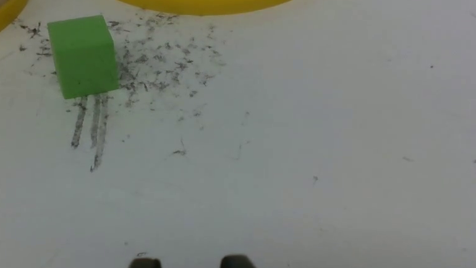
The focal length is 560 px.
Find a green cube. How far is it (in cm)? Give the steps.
Position in the image: (81, 40)
Opposite edges: (77, 18), (90, 94)
Size in pixels = √((90 - 77)² + (94 - 18)²) = 77 px
Actual size ≈ 4.5 cm
Distance = focal length × actual size / size in pixels = 560 × 4.5 / 77 = 32.7 cm
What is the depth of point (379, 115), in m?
0.322
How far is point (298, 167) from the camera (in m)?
0.293
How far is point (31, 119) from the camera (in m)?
0.325
